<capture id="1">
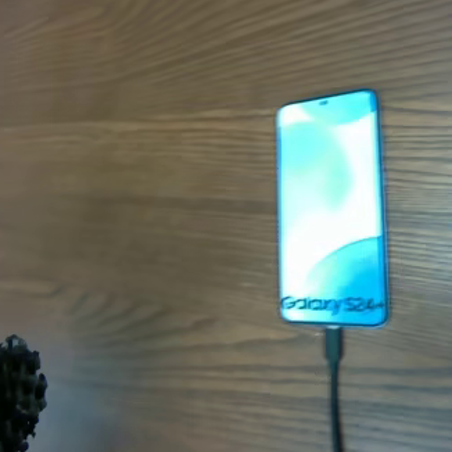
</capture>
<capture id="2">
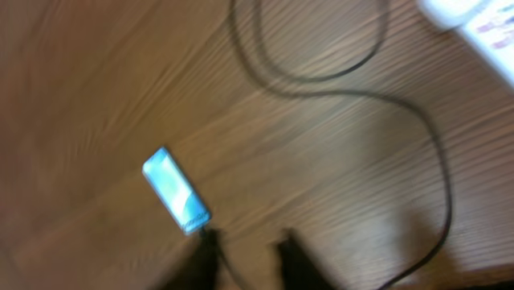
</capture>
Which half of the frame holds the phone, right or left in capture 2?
left
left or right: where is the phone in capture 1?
right
